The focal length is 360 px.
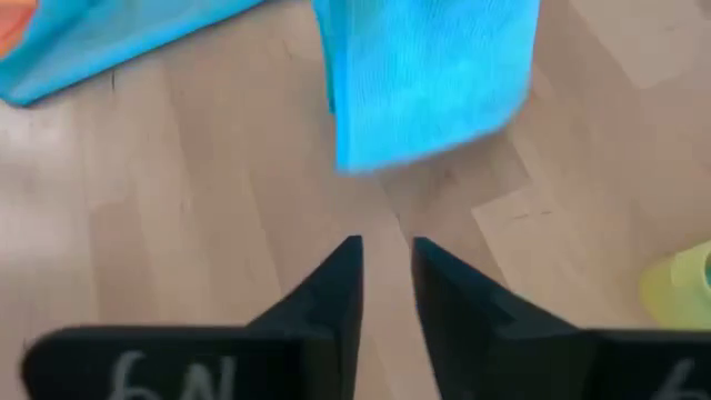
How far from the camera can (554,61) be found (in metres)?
0.266

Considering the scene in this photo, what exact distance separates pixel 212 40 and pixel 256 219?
0.182 metres

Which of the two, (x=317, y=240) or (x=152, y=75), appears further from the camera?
(x=152, y=75)

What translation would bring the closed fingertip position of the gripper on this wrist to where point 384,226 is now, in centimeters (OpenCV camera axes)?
(1.1, -0.1, 14.1)

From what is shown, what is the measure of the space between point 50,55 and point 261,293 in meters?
0.328

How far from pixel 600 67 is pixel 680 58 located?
51mm

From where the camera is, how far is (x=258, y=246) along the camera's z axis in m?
0.262

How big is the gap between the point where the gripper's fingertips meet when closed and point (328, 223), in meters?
0.151

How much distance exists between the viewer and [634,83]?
250mm

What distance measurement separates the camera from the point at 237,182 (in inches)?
11.06

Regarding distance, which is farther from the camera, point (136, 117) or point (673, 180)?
point (136, 117)

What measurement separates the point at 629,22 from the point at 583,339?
32.4cm

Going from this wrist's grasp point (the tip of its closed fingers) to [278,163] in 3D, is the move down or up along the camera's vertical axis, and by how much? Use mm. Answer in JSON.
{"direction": "up", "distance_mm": 47}

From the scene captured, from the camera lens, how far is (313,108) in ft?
0.948

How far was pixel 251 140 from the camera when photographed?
290mm

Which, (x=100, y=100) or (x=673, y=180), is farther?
(x=100, y=100)

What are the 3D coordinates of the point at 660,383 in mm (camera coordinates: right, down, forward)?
(30, 18, 35)

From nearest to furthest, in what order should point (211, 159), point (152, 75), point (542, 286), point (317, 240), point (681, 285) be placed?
1. point (681, 285)
2. point (542, 286)
3. point (317, 240)
4. point (211, 159)
5. point (152, 75)

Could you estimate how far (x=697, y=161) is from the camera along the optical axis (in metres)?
0.228

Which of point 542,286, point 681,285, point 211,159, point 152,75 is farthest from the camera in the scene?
point 152,75

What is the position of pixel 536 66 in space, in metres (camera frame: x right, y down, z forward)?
(0.137, -0.101, 0.267)

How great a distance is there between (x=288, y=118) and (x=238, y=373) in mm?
273

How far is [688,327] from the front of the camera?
0.609 ft

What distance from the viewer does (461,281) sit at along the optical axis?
0.076 m

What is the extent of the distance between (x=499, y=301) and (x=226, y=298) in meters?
0.226

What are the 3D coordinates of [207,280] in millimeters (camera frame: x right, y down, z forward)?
(-107, 58, 261)

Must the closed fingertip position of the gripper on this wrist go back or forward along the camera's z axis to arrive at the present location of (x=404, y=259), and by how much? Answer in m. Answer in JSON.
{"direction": "forward", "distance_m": 0.132}
